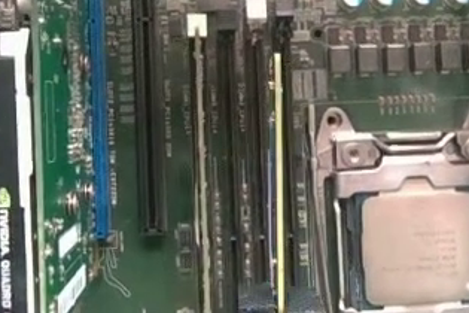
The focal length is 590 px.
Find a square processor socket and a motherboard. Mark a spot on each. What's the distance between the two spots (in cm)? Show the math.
Square processor socket: pixel (423, 257), depth ≈ 21.2 cm
Motherboard: pixel (85, 114), depth ≈ 19.2 cm
Offset in the image plane ≈ 12.8 cm
Depth offset = 21.2 - 19.2 = 2.0 cm
Total distance = sqrt(offset in the image plane^2 + depth offset^2) = sqrt(12.8^2 + 2.0^2) = 13.0 cm
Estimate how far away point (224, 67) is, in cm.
21.2
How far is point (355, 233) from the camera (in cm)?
21.3
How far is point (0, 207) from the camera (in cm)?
14.3
